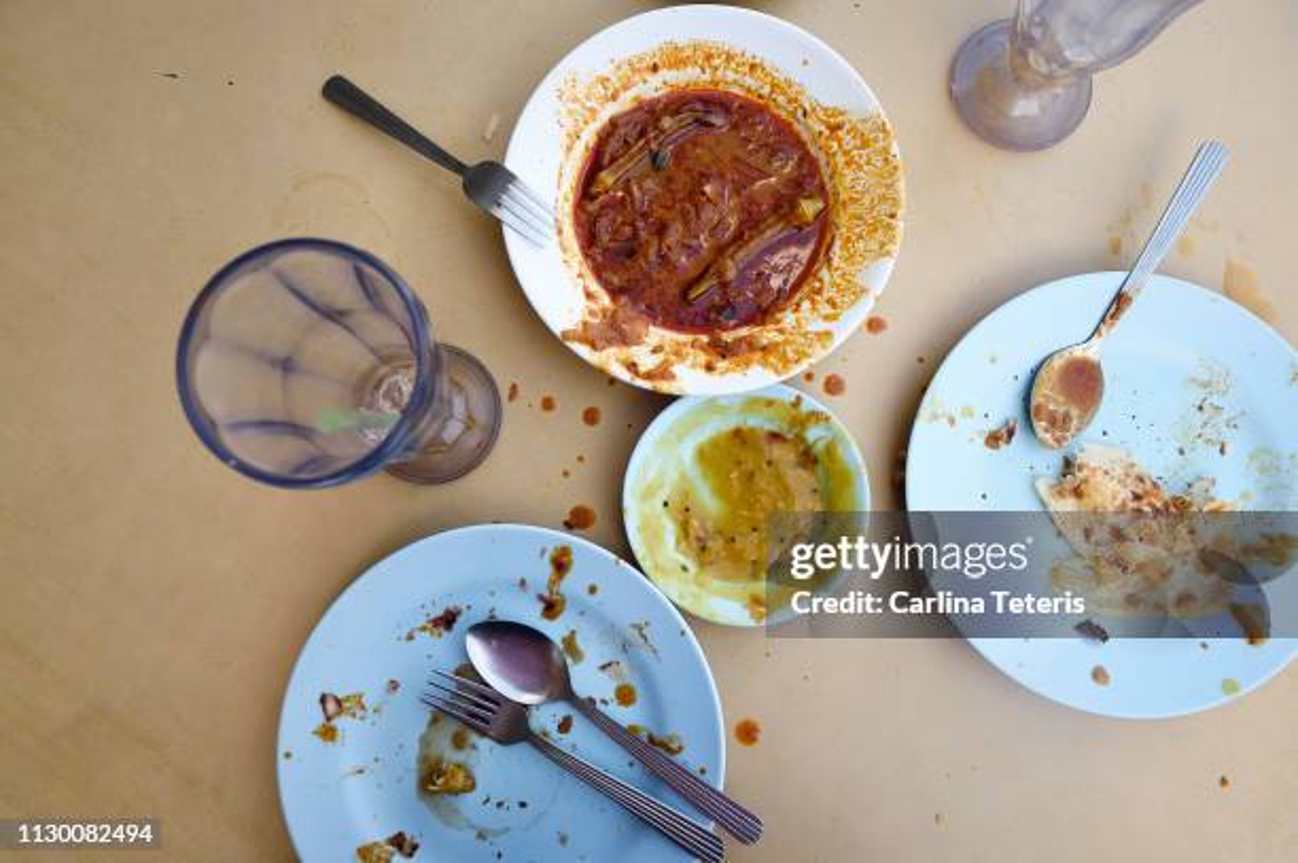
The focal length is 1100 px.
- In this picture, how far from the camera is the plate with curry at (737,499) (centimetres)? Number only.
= 58.9
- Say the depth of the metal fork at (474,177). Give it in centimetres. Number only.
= 55.8
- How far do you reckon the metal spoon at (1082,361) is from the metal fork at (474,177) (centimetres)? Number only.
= 33.3
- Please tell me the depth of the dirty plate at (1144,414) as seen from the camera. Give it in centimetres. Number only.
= 59.6
